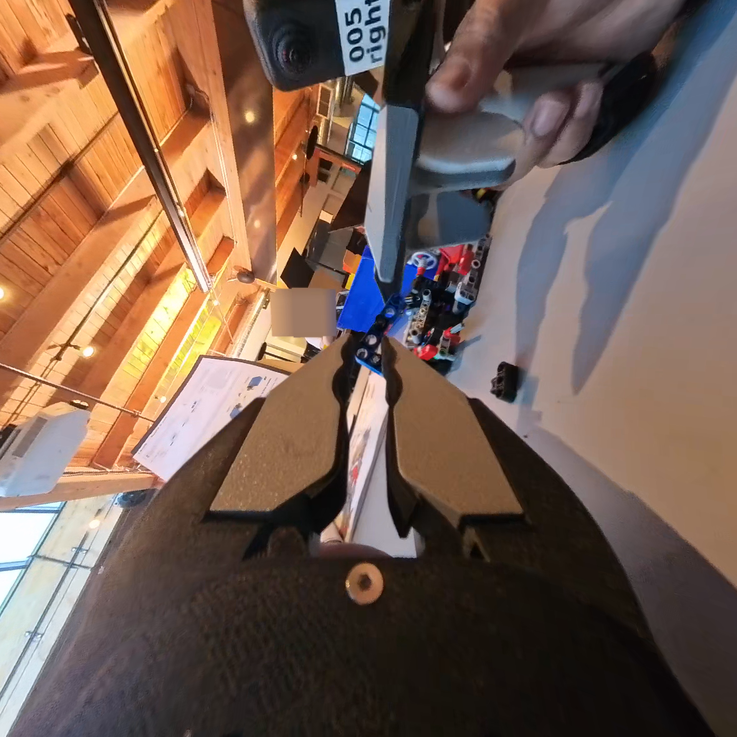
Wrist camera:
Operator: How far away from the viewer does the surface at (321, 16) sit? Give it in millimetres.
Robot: 160 mm
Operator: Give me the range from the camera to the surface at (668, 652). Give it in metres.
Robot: 0.075 m
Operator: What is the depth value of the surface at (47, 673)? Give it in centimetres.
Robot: 458.3 cm
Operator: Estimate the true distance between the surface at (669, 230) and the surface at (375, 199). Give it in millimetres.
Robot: 111 mm
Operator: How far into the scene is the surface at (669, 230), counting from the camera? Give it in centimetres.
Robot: 11.4 cm
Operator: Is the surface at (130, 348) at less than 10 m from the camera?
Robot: Yes
